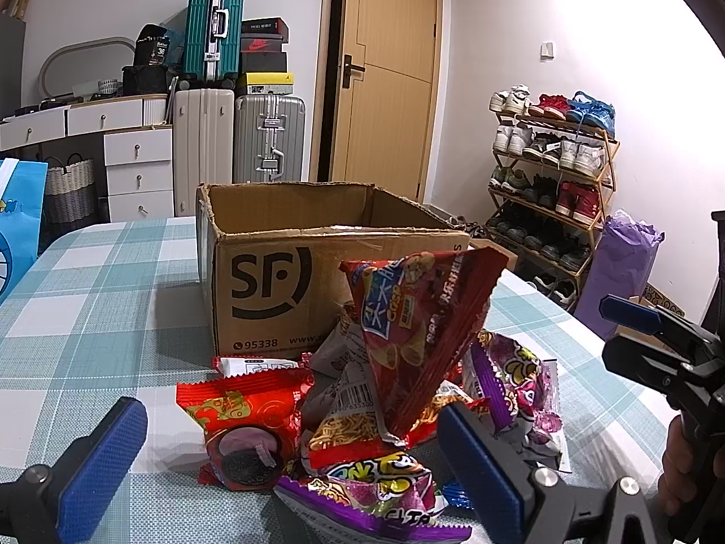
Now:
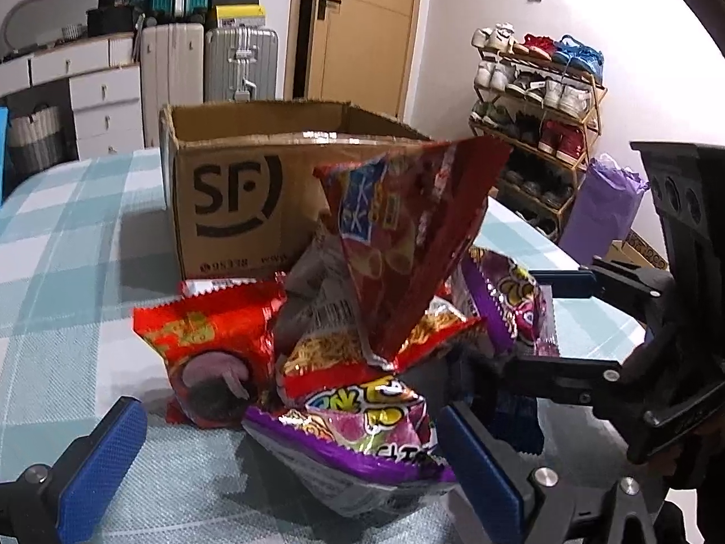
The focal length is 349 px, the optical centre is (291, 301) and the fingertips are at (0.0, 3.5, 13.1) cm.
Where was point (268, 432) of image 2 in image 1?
[294, 496]
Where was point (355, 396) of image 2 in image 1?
[369, 468]
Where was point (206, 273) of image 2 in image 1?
[239, 350]
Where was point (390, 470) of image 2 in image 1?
[397, 530]
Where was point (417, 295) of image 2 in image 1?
[427, 382]
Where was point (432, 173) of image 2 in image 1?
[442, 280]
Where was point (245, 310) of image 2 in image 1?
[278, 392]
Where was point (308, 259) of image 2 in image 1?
[332, 341]
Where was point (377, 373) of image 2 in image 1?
[390, 449]
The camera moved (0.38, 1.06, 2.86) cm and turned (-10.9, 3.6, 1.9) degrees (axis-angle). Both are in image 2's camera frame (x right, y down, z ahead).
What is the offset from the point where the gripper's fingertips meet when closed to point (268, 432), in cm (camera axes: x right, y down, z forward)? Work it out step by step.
Same point in image 1: (294, 496)
Lens distortion: too large to triangulate
Depth ≈ 12.3 cm
Right of the camera ≈ -0.8 cm
Down from the camera ≈ 4.9 cm
Offset = (right, down, depth) − fingertips = (-0.8, 4.9, 12.3) − (0.0, 3.5, 13.1) = (-0.8, 1.4, -0.8) cm
Between the fingers? maybe
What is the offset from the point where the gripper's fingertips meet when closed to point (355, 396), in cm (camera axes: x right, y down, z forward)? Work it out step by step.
Same point in image 1: (369, 468)
Lens distortion: too large to triangulate
Depth ≈ 14.5 cm
Right of the camera ≈ 2.8 cm
Down from the camera ≈ 4.1 cm
Offset = (right, down, depth) − fingertips = (2.8, 4.1, 14.5) − (0.0, 3.5, 13.1) = (2.8, 0.6, 1.4) cm
Between the fingers? maybe
